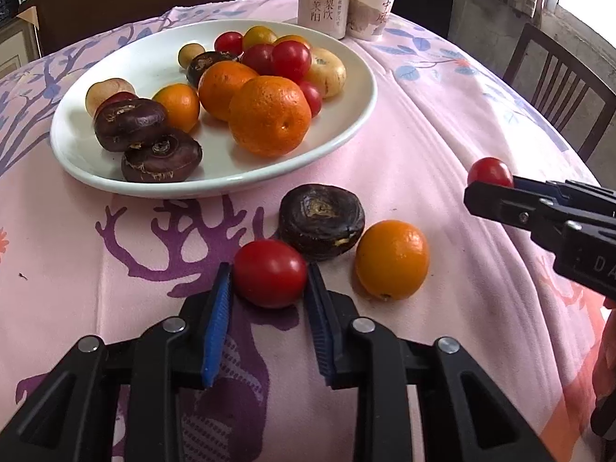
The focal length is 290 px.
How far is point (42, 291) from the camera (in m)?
0.121
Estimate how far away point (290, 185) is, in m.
0.169
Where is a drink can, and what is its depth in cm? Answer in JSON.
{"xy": [324, 3], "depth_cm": 27.6}
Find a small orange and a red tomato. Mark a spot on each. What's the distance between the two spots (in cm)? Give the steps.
Small orange: pixel (391, 258), depth: about 11.0 cm
Red tomato: pixel (270, 273), depth: about 11.0 cm
Gap across the image: about 5.1 cm
Depth gap = 11.0 - 11.0 = 0.0 cm
Distance = sqrt(gap across the image^2 + depth gap^2) = sqrt(5.1^2 + 0.0^2) = 5.1 cm
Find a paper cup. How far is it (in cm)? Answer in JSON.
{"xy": [371, 7], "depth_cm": 28.4}
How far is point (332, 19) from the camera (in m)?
0.293
